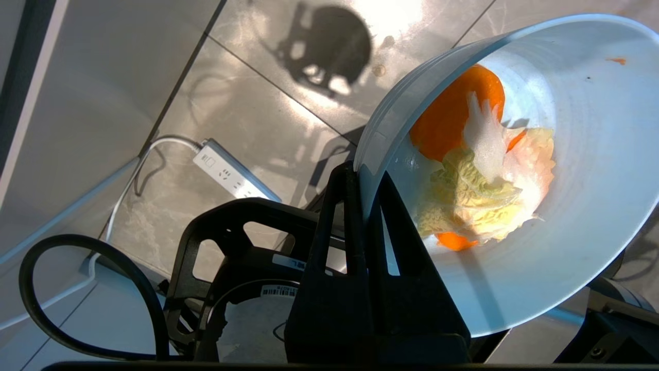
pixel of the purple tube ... purple tube not found
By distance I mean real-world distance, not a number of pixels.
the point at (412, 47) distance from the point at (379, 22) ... 7.6 cm
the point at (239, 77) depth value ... 64.8 cm
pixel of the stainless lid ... not in view
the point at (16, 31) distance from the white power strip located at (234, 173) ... 49.1 cm
